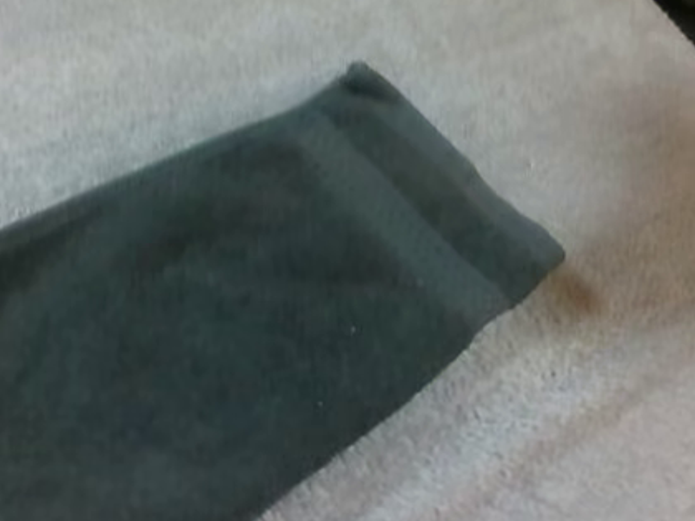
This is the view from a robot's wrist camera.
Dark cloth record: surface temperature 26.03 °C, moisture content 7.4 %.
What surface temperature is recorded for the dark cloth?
26.03 °C
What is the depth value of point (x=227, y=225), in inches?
16.5 inches
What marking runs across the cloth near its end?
A flat, slightly lighter woven band runs across it near the end.
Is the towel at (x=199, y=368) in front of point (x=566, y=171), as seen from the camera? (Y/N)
Y
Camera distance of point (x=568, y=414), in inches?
16.8 inches
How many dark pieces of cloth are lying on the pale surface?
There is one dark piece of cloth.
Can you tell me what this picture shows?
A dark grey-green cloth, which looks like a towel, lies on a pale, soft-looking fabric surface.
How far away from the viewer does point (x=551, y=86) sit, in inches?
21.1 inches
